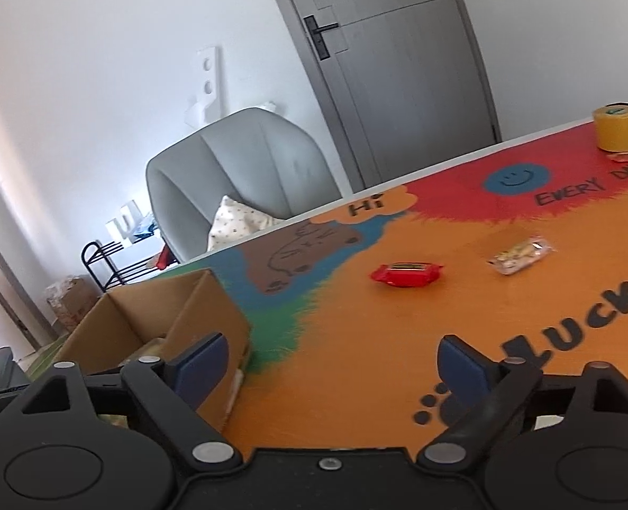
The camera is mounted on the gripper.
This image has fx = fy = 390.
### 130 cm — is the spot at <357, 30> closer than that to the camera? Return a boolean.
false

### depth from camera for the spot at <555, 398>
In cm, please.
8 cm

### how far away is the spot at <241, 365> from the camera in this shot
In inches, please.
14 in

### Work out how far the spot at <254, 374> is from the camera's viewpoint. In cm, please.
36 cm

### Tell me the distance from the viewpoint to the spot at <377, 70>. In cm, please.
179 cm

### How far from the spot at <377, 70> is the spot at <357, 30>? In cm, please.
23 cm

